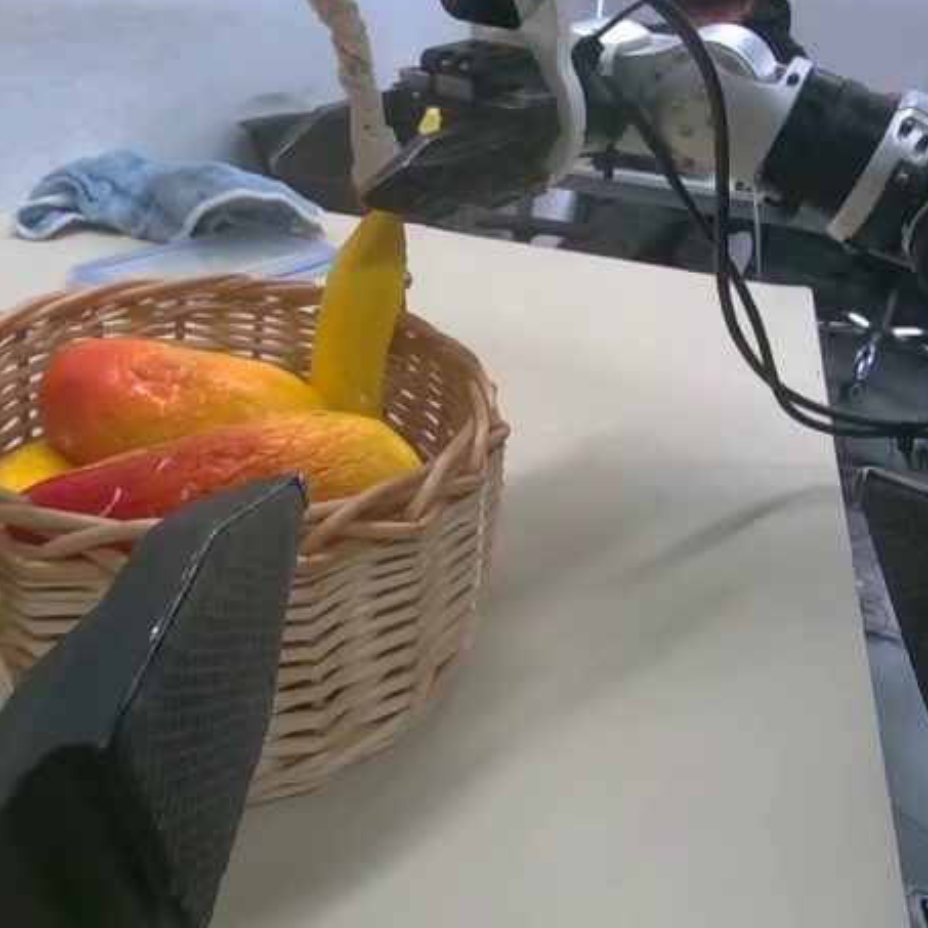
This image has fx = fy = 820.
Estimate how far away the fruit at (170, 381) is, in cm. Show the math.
Real size ≈ 7.9 cm
Edges: (39, 413), (256, 361)
Size in pixels = √((256 - 39)² + (413 - 361)²) = 223 px
Depth = focal length · real size / size in pixels = 820 · 7.9 / 223 = 29.0 cm
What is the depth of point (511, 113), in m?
0.295
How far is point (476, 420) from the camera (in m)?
0.244
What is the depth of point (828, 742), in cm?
29.2
